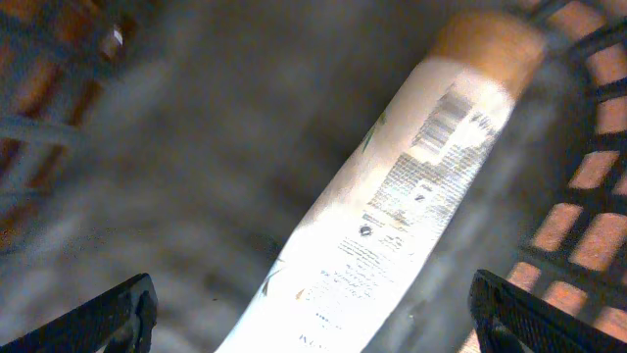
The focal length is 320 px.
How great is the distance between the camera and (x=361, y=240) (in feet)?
0.45

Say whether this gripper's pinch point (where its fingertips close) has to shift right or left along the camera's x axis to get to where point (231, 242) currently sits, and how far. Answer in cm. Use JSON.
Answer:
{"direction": "left", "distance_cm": 4.9}

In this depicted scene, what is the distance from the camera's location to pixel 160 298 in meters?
0.19

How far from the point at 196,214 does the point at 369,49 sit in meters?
0.14

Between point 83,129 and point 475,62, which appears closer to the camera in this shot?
point 475,62

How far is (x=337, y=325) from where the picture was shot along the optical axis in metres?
0.14

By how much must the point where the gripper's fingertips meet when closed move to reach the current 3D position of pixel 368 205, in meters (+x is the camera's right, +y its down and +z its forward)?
(0.024, -0.022, 0.040)

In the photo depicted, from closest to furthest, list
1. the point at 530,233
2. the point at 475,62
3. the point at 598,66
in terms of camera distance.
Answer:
the point at 475,62
the point at 598,66
the point at 530,233

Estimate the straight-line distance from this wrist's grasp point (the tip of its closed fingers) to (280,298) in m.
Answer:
0.06

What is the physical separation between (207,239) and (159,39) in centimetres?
11.9

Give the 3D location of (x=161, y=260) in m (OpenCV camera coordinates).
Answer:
(-0.094, 0.050, 0.193)

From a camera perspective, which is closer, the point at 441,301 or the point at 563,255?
the point at 563,255

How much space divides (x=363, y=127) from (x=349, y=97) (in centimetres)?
1.9

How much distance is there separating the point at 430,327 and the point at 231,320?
11.9 centimetres

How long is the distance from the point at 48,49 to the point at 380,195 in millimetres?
165

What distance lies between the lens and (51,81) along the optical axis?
0.15m

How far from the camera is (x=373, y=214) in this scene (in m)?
0.14

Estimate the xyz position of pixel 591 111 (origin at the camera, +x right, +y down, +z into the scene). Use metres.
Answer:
(0.144, -0.035, 0.164)

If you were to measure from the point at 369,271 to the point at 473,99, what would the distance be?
3.26 inches

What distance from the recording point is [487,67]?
5.04 inches

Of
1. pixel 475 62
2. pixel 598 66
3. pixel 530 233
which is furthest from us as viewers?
pixel 530 233

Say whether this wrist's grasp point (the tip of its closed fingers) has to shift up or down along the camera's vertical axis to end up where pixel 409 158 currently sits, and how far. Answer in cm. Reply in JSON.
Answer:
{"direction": "up", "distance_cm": 4.1}

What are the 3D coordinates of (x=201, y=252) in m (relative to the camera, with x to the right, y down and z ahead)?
(-0.069, 0.045, 0.192)

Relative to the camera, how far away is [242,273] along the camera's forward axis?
7.55 inches

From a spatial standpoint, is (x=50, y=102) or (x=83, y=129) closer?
(x=50, y=102)

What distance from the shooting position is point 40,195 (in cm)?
18.1

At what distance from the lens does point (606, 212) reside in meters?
0.15
